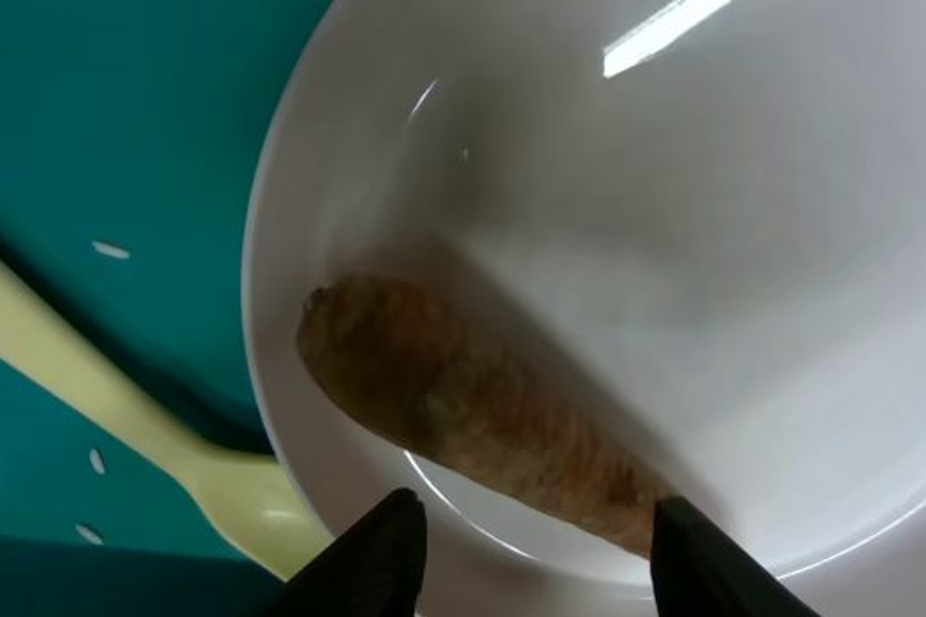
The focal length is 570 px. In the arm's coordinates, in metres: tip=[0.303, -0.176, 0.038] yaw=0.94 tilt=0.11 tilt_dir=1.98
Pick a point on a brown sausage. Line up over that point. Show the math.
Brown sausage: pixel (431, 385)
Spot straight below the gripper: (533, 467)
Gap right in the picture ≈ -0.018 m
Gap up in the picture ≈ 0.019 m
Picture right, in the arm's axes = (cos(yaw), sin(yaw)) = (cos(0.94), sin(0.94)) = (0.590, 0.808)
Picture up, in the arm's axes = (-sin(yaw), cos(yaw)) = (-0.808, 0.590)
Move = gap right · picture right + gap up · picture up = -0.018 · (0.590, 0.808) + 0.019 · (-0.808, 0.590) = (-0.026, -0.003) m
Goal = tip + move = (0.303, -0.176) + (-0.026, -0.003) = (0.277, -0.179) m
Length of the move = √((-0.026)² + (-0.003)²) = 0.026 m
Lined up before the move (within 0.02 m)? 0.026 ≥ 0.02, so no
